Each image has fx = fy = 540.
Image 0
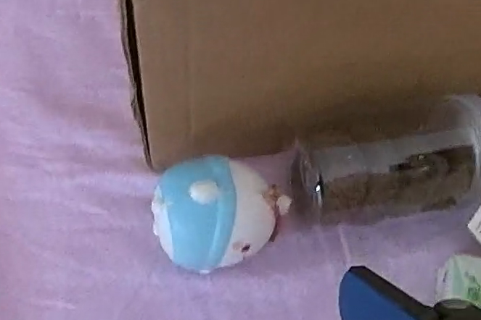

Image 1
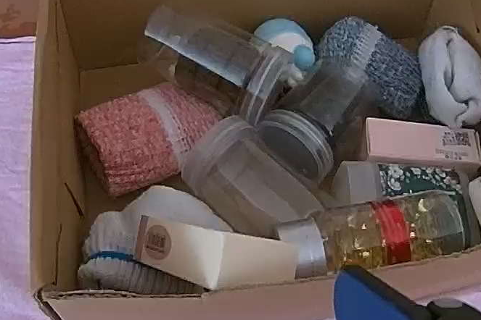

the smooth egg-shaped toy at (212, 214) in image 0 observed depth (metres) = 0.193
